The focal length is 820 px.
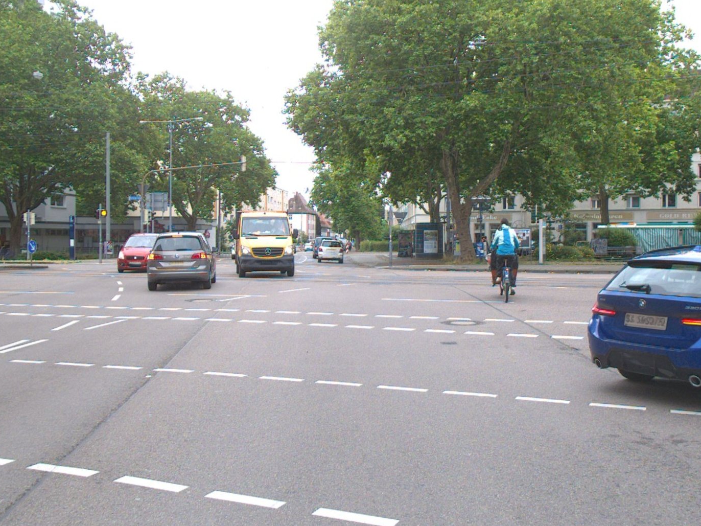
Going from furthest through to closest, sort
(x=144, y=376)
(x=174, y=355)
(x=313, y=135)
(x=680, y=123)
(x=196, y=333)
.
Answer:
(x=680, y=123) → (x=313, y=135) → (x=196, y=333) → (x=174, y=355) → (x=144, y=376)

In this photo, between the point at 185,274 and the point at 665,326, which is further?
the point at 185,274

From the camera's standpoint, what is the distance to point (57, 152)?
6318cm

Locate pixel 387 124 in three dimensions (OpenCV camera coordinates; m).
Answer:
(2.00, -7.14, 44.57)

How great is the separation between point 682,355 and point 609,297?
967 millimetres

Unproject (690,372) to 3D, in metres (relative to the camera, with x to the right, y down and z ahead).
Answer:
(3.00, 0.92, 7.32)

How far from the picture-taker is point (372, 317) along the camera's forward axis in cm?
1549

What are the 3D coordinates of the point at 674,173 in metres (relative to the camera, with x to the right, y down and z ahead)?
(30.89, -8.19, 78.37)

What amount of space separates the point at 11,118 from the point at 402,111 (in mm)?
31609

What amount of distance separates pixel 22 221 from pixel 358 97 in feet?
124

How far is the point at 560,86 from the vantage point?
4342cm

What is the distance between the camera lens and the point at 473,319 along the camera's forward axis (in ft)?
48.7

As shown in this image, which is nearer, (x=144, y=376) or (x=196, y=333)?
(x=144, y=376)

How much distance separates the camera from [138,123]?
226 ft

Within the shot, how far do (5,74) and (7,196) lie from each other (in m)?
14.9

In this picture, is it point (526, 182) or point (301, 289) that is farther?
point (526, 182)

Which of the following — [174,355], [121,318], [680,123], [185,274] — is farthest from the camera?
[680,123]

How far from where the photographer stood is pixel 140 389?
8.54 meters

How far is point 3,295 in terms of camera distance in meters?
22.8

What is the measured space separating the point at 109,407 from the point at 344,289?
1528cm

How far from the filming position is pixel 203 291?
22670 mm

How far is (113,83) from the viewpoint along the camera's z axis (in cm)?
7018

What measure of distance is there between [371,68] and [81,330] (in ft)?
111
